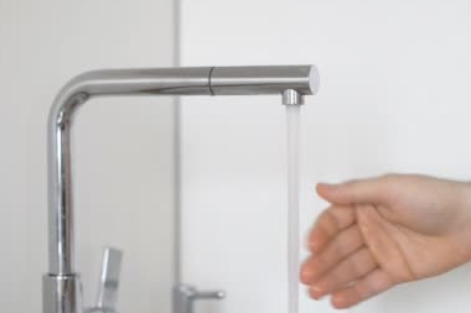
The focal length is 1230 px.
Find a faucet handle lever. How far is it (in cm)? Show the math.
Position in the image: (109, 278)
Opposite edges: (105, 308), (112, 248)
Apparent span = sqrt((112 - 105)^2 + (308 - 248)^2) = 60 px
True span ≈ 6.0 cm
Depth = focal length * true span / apparent span = 1230 * 6.0 / 60 = 123.0 cm
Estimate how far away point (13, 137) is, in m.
1.283
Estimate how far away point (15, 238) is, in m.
1.290
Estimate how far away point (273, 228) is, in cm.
151.5
